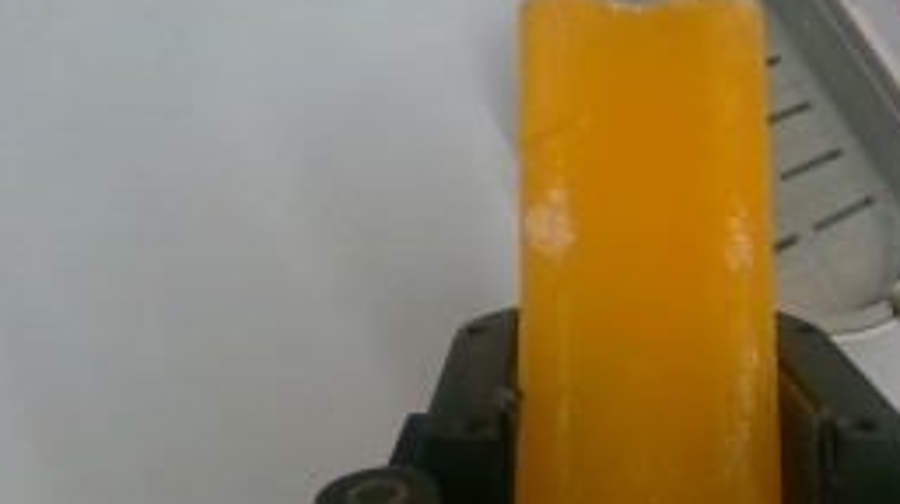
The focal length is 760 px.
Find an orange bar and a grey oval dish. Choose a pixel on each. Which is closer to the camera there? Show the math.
Orange bar: at (646, 365), depth ~ 8.5 cm
Grey oval dish: at (898, 173), depth ~ 20.8 cm
Depths: 8.5 < 20.8
Answer: orange bar
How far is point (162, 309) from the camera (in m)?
0.22
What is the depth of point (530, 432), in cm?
8.6
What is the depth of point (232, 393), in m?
0.22
